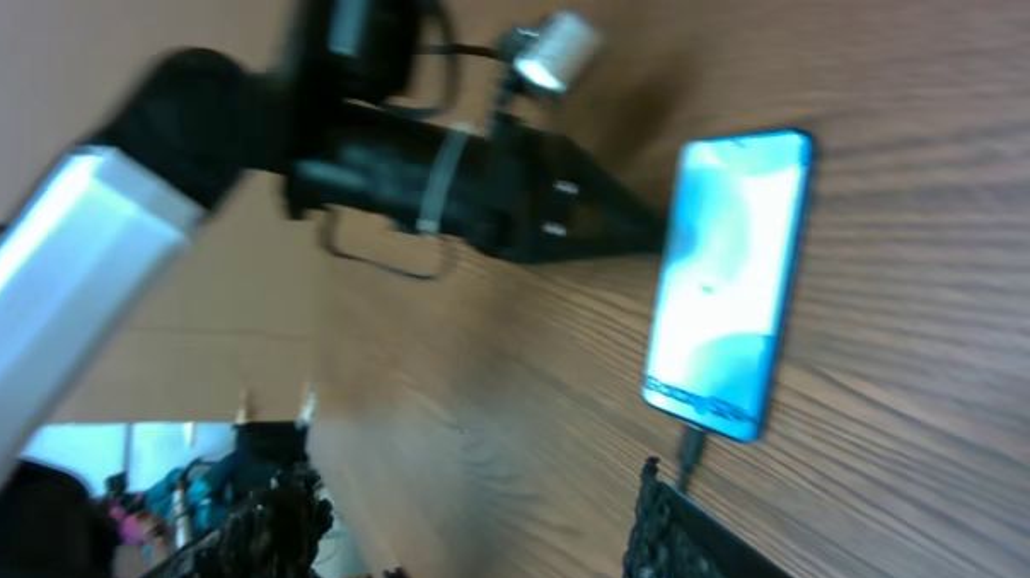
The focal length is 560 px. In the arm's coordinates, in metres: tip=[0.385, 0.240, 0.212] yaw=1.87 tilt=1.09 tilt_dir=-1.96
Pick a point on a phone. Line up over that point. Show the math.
Phone: at (729, 282)
Going straight down, the gripper lands at: (943, 447)
Offset right in the image: about -0.079 m
Offset up in the image: about 0.079 m
Image right, in the arm's axes = (cos(yaw), sin(yaw)) = (cos(1.87), sin(1.87)) = (-0.295, 0.956)
Image up, in the arm's axes = (-sin(yaw), cos(yaw)) = (-0.956, -0.295)
Move = offset right * image right + offset up * image up = -0.079 * (-0.295, 0.956) + 0.079 * (-0.956, -0.295) = (-0.052, -0.099) m
Goal = tip + move = (0.385, 0.240) + (-0.052, -0.099) = (0.333, 0.141) m
Length of the move = sqrt((-0.052)^2 + (-0.099)^2) = 0.112 m
Lined up before the move (within 0.02 m)? 0.112 >= 0.02, so no
